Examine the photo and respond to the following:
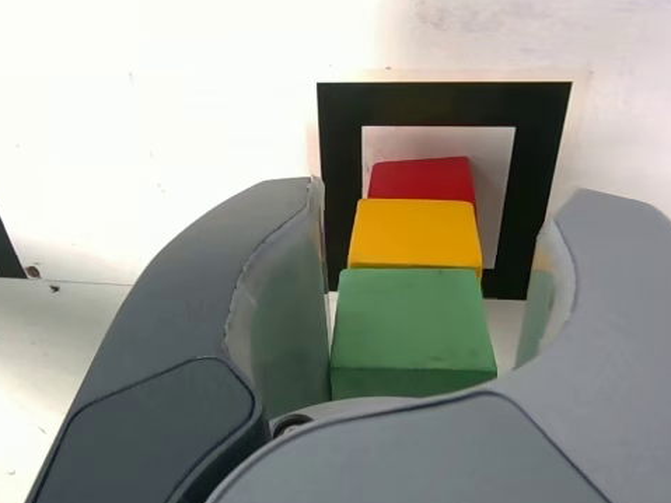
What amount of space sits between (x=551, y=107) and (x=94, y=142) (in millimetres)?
197

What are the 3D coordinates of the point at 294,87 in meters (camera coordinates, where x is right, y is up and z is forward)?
(-0.017, 0.067, 0.220)

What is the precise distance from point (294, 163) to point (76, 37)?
10.4 centimetres

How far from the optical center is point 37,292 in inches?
11.97

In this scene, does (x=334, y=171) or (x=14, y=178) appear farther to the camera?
(x=14, y=178)

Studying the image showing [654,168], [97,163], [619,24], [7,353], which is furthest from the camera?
[7,353]

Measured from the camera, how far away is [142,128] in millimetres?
238

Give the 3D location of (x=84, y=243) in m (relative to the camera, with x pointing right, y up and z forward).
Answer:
(-0.131, 0.004, 0.279)

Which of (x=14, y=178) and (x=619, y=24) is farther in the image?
(x=14, y=178)

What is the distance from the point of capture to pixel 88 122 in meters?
0.239

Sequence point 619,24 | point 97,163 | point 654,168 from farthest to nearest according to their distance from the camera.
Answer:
point 97,163
point 654,168
point 619,24

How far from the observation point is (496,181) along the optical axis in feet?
0.767

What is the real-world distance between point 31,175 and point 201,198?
86mm

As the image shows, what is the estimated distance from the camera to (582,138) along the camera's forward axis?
0.219 m

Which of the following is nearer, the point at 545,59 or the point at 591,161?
the point at 545,59

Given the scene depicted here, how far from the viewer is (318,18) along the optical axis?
20.3 centimetres

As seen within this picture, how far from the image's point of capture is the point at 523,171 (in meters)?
0.229

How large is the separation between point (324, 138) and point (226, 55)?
0.052m

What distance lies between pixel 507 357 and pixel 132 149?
0.214 metres

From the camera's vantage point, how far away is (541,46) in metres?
0.201

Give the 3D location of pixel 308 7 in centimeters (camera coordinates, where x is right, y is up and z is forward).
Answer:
(-1.0, 9.2, 20.1)

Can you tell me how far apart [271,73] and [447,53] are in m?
0.069

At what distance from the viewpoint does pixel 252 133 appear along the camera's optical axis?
233 millimetres
